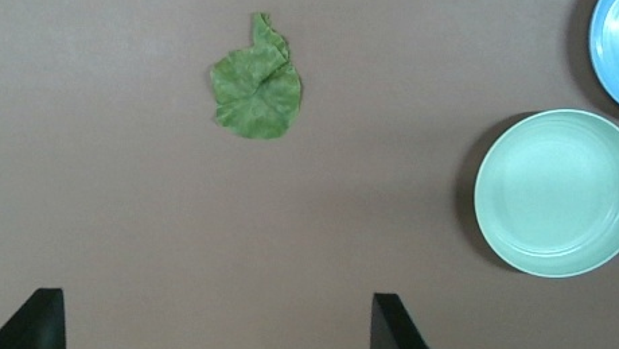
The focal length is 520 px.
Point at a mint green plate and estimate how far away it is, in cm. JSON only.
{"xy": [560, 183], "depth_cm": 61.5}
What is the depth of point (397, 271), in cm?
63.6
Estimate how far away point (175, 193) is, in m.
0.631
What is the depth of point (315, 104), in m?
0.618
